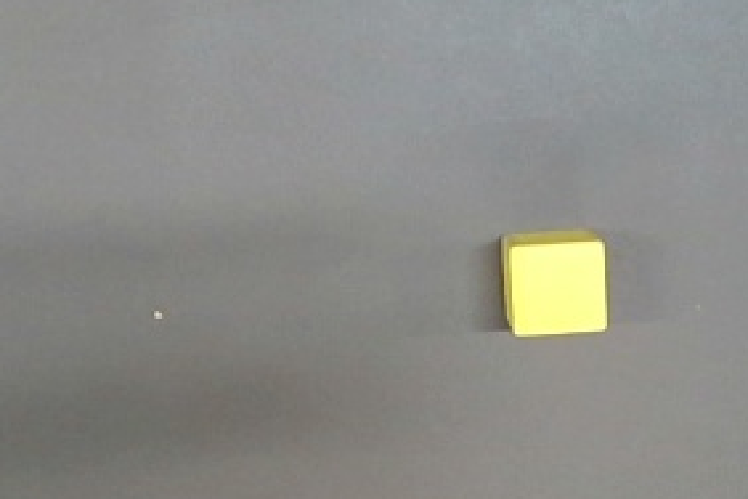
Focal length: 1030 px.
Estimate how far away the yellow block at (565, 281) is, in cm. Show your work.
True span ≈ 5.4 cm
Opposite edges: (504, 286), (607, 279)
Span in pixels = √((607 - 504)² + (286 - 279)²) = 103 px
Depth = focal length · true span / span in pixels = 1030 · 5.4 / 103 = 54.0 cm
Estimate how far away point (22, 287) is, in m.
0.596
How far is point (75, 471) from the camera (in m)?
0.616
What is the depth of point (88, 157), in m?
0.582
